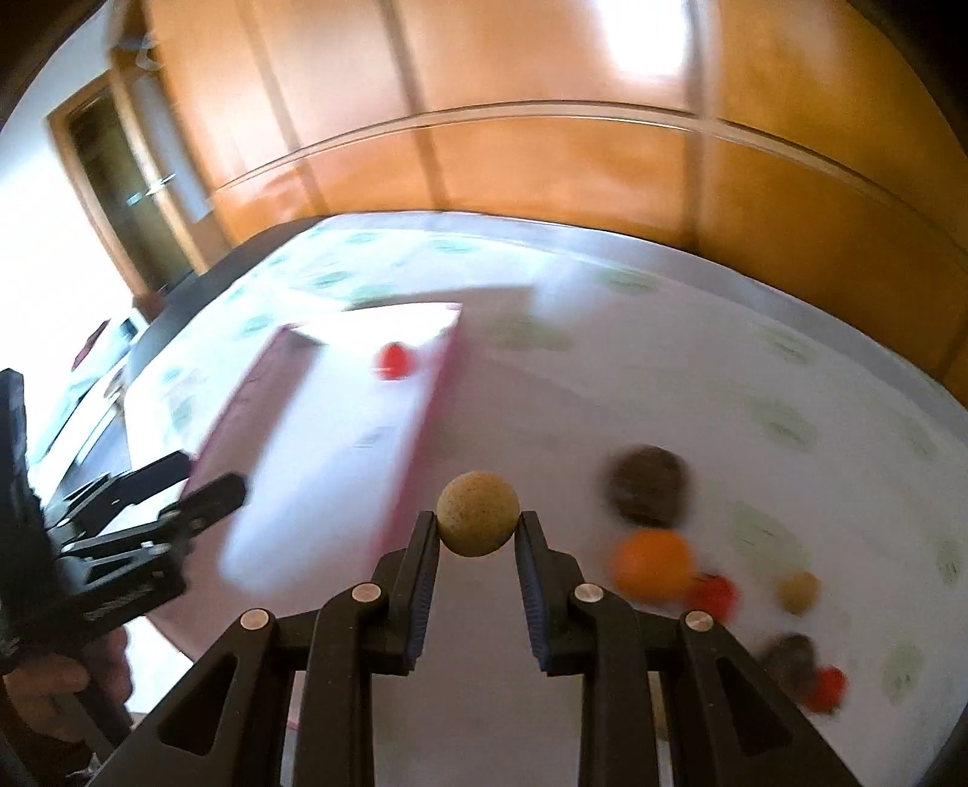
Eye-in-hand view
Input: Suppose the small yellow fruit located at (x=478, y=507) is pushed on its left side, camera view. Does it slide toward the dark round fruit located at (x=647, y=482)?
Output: yes
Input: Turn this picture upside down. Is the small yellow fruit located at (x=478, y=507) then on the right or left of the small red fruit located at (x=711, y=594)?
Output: right
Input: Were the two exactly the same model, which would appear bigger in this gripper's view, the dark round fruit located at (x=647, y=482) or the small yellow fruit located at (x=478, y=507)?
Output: the small yellow fruit
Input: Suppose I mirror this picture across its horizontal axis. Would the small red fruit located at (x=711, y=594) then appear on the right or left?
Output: right
